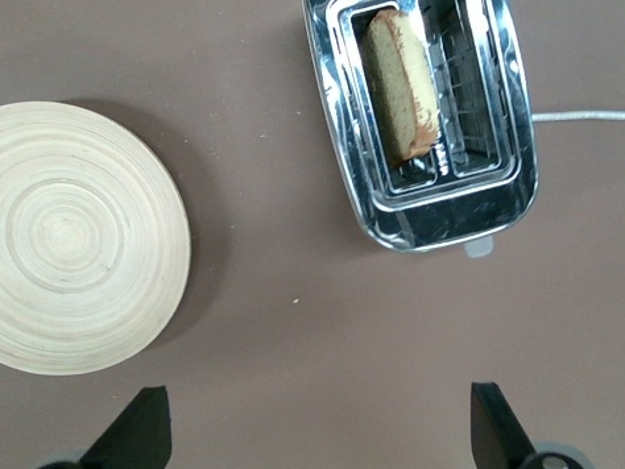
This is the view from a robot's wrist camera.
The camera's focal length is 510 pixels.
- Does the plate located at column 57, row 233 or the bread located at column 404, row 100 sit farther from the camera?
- the plate
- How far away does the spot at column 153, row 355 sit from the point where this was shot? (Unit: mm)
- 645 mm
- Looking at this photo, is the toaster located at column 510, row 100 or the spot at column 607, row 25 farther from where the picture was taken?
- the spot at column 607, row 25
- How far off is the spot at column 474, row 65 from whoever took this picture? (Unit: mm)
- 382 mm
